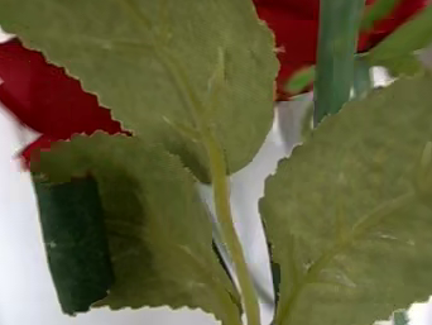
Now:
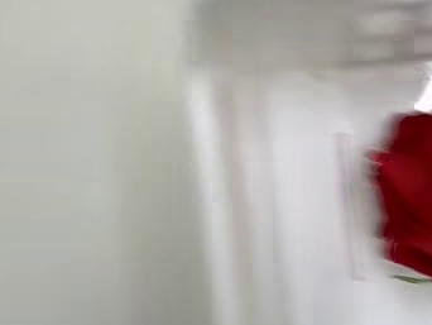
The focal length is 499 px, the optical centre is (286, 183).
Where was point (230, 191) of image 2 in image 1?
out of view
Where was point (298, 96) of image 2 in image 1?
out of view
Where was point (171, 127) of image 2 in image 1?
out of view
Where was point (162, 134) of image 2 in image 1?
out of view
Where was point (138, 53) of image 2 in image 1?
out of view
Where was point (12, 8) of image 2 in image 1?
out of view
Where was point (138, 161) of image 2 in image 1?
out of view
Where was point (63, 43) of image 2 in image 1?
out of view
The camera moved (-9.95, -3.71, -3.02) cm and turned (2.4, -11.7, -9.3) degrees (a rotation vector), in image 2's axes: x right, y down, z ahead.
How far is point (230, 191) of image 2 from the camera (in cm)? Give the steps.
Match in image 1: out of view, so can't triangulate
Estimated depth: about 25.4 cm
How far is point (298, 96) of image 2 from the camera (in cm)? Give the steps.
Match in image 1: out of view, so can't triangulate
Estimated depth: about 25.4 cm
